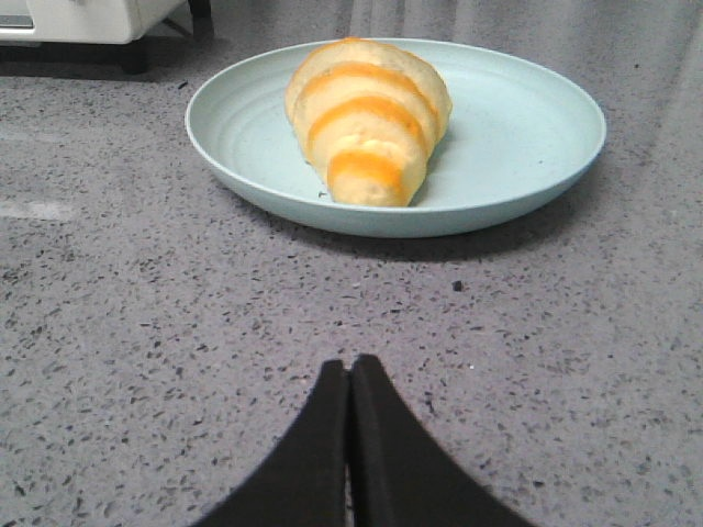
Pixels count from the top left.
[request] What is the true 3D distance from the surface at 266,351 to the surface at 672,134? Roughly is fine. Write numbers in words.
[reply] ten inches
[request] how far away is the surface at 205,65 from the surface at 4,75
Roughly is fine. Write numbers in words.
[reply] five inches
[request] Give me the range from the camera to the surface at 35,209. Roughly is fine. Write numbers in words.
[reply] nine inches
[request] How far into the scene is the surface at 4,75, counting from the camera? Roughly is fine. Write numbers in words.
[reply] fourteen inches
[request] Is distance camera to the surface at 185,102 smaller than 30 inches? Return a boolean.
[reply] true
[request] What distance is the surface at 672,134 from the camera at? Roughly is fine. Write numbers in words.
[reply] twelve inches
